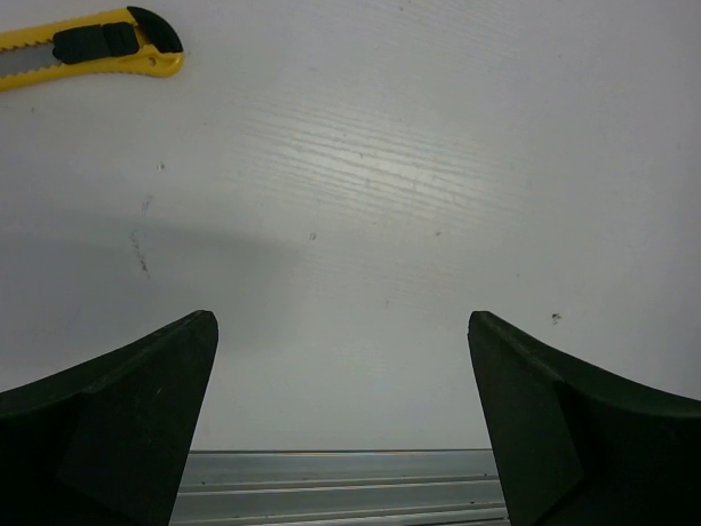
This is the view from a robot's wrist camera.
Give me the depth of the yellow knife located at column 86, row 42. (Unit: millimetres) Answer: Approximately 207 millimetres.
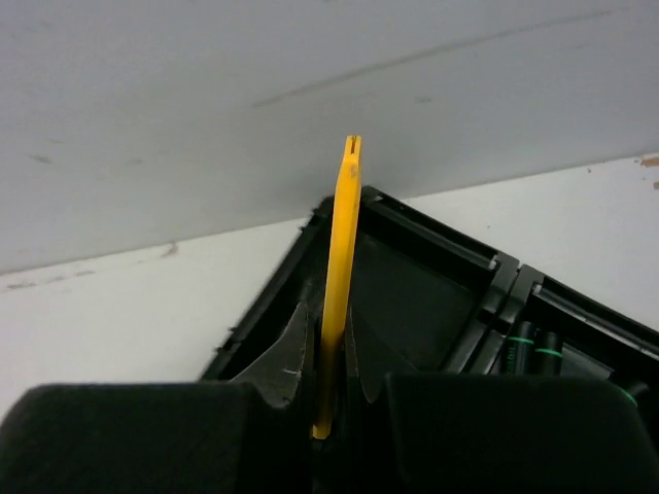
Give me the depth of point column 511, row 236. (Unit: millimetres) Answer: Approximately 303 millimetres.
